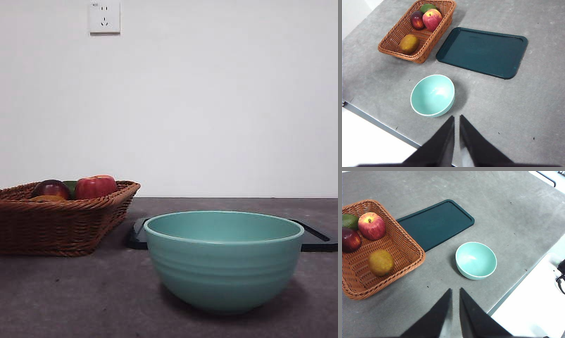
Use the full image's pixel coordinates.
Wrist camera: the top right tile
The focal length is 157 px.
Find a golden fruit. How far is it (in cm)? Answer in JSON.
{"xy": [409, 43], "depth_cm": 53.9}
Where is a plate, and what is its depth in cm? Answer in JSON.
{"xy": [483, 51], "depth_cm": 50.4}
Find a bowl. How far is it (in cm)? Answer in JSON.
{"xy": [433, 95], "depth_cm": 46.4}
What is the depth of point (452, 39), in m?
0.570
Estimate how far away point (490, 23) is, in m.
0.572
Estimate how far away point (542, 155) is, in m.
0.325
